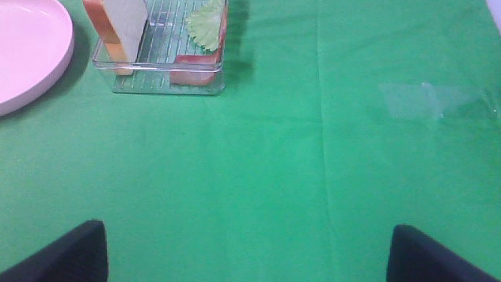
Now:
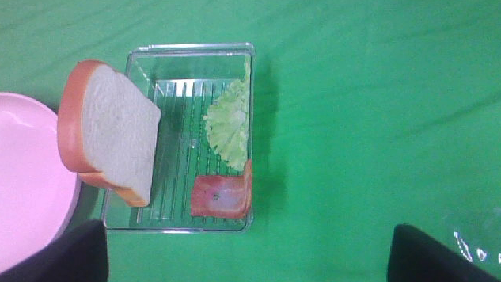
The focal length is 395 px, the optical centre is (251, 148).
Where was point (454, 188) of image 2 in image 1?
[388, 71]
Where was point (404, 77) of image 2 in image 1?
[349, 5]
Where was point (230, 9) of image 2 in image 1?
out of view
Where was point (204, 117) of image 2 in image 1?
[186, 20]
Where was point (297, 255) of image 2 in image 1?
[261, 110]
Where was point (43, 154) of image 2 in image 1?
[41, 34]
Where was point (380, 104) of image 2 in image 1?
[330, 20]
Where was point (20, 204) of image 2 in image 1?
[14, 64]
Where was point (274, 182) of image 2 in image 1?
[243, 64]
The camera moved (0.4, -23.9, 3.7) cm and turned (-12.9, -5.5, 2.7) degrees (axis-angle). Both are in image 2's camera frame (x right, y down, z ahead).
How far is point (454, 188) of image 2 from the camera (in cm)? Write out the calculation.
Same point in image 1: (388, 71)
Lens distortion: small
With the camera's turn undone = (388, 71) rotated by (12.9, 5.5, -2.7) degrees = (438, -41)
Shift in y = -41 − 188 = -229 px
Pixels from centre = -41 − 148 = -189 px
Depth = (focal length × move down − pixels from centre × move ahead) / shift = (395 × (-23.9) − (-189) × 3.7) / (-229) = (-9440.5 − (-699.3)) / (-229) = -8741.2 / (-229) = 38.2 cm
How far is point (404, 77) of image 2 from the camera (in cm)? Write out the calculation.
Same point in image 1: (349, 5)
Lens distortion: small
With the camera's turn undone = (349, 5) rotated by (12.9, 5.5, -2.7) degrees = (395, -120)
Shift in y = -120 − 77 = -197 px
Pixels from centre = -120 − 148 = -268 px
Depth = (focal length × move down − pixels from centre × move ahead) / shift = (395 × (-23.9) − (-268) × 3.7) / (-197) = (-9440.5 − (-991.6)) / (-197) = -8448.9 / (-197) = 42.9 cm
